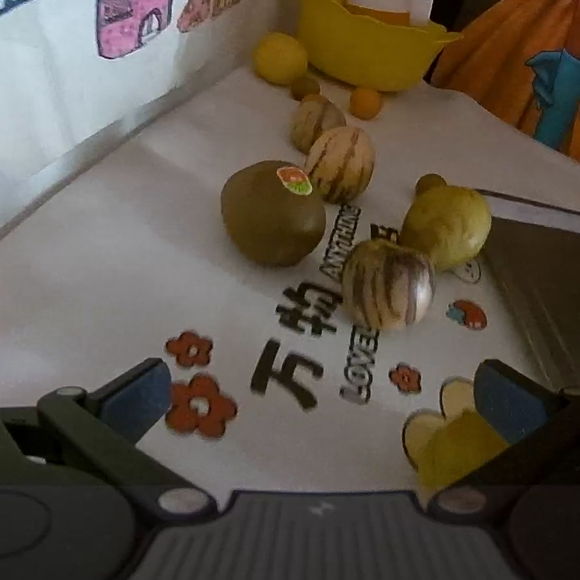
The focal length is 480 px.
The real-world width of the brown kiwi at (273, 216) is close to 5.2 centimetres.
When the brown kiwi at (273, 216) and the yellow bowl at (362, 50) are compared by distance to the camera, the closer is the brown kiwi.
